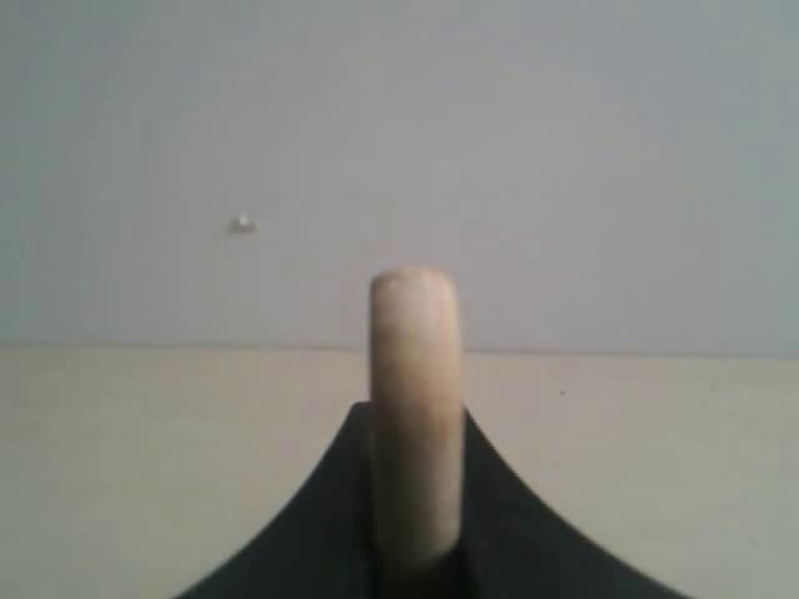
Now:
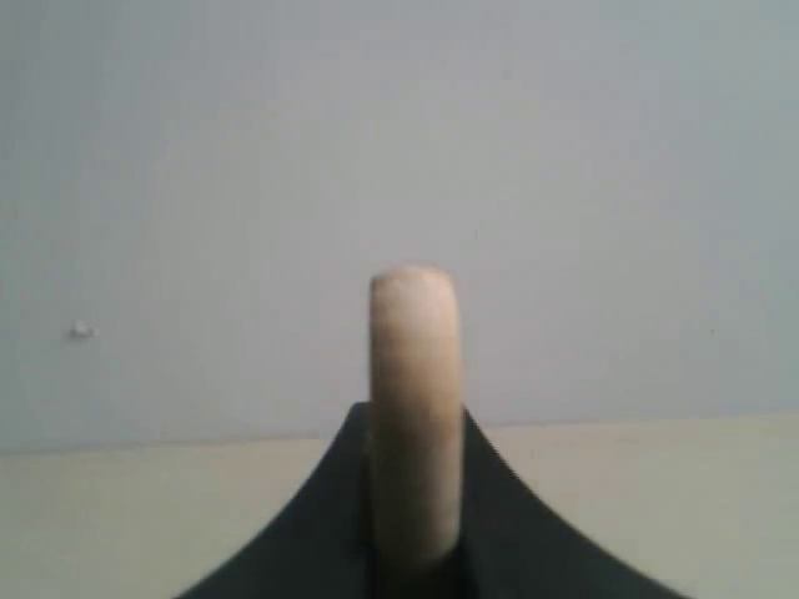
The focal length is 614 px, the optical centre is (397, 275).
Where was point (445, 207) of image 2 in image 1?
[634, 108]
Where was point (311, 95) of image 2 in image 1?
out of view
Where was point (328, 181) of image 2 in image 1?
[509, 73]
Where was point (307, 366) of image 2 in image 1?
[458, 272]
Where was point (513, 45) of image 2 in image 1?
out of view
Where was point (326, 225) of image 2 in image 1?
[499, 122]
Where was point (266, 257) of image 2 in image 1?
[430, 155]
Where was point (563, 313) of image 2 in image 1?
[746, 232]
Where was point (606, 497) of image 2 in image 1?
[789, 422]
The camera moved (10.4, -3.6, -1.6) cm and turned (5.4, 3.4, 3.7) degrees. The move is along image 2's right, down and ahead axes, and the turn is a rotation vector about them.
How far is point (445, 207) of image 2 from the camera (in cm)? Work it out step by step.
Same point in image 1: (634, 108)
Lens distortion: small
Corrected for the turn = (634, 108) rotated by (-5.4, -3.4, -3.7) degrees = (580, 158)
Parallax in x = 580 - 445 = 135 px
Pixels from centre = 580 - 397 = 183 px
Depth = (focal length * move right - pixels from centre * move ahead) / parallax = (614 * 10.4 - 183 * (-1.6)) / 135 = (6385.6 - (-292.8)) / 135 = 6678.4 / 135 = 49.5 cm
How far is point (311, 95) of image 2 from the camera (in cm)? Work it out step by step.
Same point in image 1: out of view, so can't triangulate
Depth: about 48.1 cm
